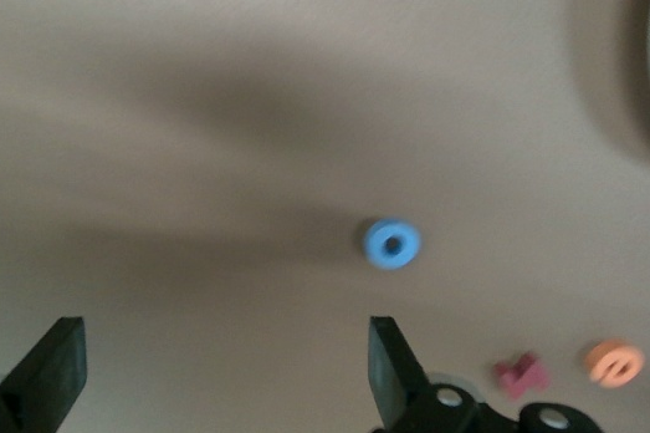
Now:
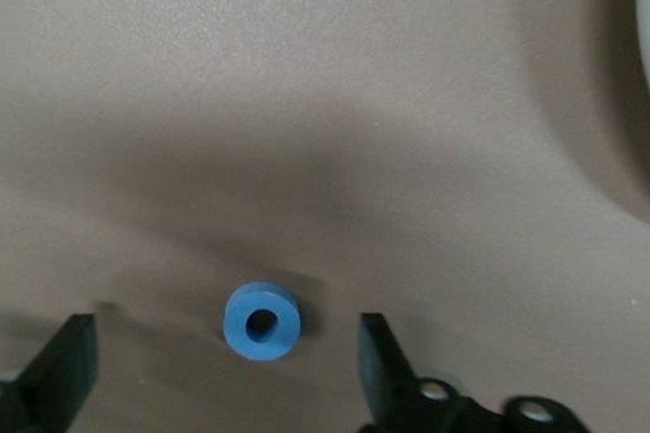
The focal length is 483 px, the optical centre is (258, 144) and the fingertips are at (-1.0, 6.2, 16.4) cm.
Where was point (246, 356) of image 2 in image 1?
[379, 266]
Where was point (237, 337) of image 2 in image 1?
[375, 255]
